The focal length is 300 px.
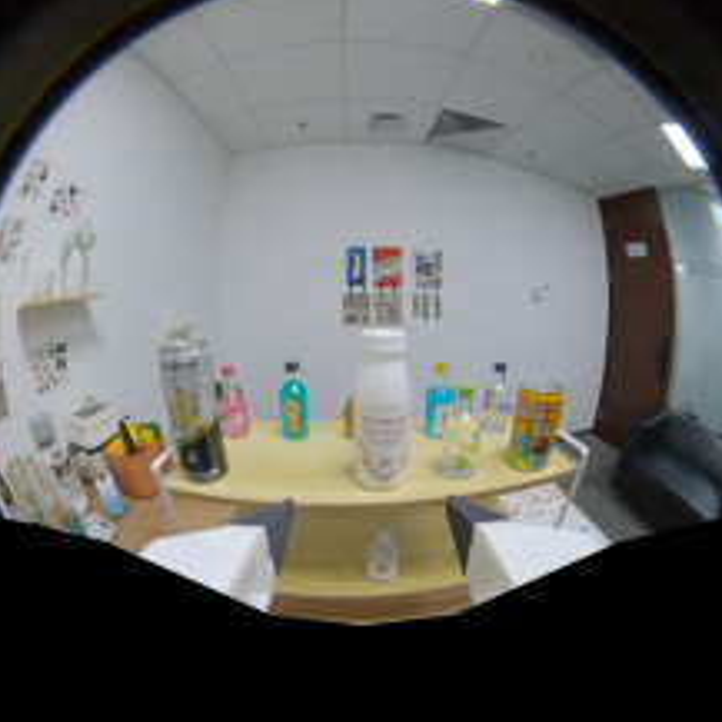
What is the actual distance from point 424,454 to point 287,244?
6.423 feet

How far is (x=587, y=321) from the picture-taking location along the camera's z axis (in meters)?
2.132

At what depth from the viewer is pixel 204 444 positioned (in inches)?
9.73

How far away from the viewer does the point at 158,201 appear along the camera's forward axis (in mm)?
1019

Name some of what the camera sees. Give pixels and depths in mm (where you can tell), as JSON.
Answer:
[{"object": "white bottle", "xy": [380, 410], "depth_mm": 244}, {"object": "pale wooden desk", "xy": [307, 470], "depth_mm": 294}, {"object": "yellow can", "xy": [534, 427], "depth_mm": 256}, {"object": "clear glass", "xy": [460, 437]}, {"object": "teal bottle", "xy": [294, 404], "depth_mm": 356}, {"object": "blue bottle", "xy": [437, 397], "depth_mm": 363}]

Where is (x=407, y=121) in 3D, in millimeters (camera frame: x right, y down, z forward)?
(319, -1669, 1469)

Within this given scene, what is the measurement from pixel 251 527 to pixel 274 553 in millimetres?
18

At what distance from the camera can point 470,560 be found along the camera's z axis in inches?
3.37

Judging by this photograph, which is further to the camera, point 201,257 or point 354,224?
point 354,224

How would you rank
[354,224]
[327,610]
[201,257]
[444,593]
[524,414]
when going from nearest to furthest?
[524,414], [327,610], [444,593], [201,257], [354,224]

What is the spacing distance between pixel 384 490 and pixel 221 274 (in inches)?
84.37

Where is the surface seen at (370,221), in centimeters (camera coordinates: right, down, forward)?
(7.0, -100.7, 192.5)

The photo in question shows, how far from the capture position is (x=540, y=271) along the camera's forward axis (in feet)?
6.661

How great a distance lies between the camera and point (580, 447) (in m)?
0.255

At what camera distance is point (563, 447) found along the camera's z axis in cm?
221.6

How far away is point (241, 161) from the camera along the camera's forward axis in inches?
69.83

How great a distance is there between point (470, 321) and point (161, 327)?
2.047 m

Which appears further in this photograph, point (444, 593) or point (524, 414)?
point (444, 593)
